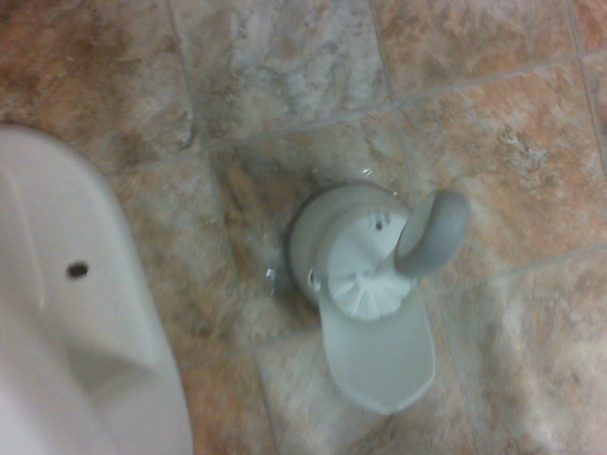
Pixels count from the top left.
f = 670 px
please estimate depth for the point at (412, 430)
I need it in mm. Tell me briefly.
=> Roughly 692 mm.
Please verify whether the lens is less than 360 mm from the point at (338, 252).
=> no
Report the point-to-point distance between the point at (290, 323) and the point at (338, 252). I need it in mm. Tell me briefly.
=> approx 196 mm
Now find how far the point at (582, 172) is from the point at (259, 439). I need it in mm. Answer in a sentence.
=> My estimate is 429 mm.
